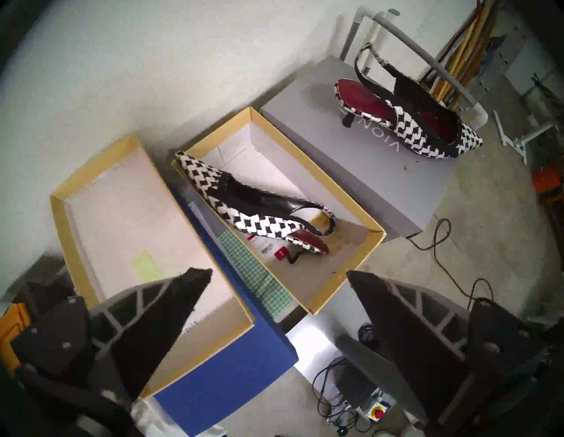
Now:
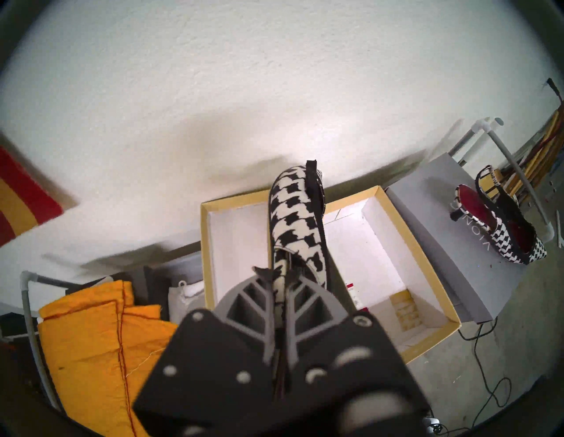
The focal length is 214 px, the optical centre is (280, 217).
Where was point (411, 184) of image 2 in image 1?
[290, 98]
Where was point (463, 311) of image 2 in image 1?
[387, 226]
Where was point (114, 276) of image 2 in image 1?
[14, 300]
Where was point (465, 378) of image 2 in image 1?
[435, 287]
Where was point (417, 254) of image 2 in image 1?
[314, 177]
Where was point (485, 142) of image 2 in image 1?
[385, 39]
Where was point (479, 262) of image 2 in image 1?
[388, 165]
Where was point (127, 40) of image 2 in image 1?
out of view
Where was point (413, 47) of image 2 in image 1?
out of view
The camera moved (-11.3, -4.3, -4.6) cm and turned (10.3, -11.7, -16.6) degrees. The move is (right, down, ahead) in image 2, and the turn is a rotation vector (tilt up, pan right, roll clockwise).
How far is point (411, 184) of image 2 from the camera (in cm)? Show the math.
Match in image 1: (290, 98)
Lens distortion: too large to triangulate
Estimated depth ≈ 36.7 cm
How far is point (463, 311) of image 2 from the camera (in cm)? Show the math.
Match in image 1: (387, 226)
Lens distortion: too large to triangulate
Estimated depth ≈ 31.2 cm
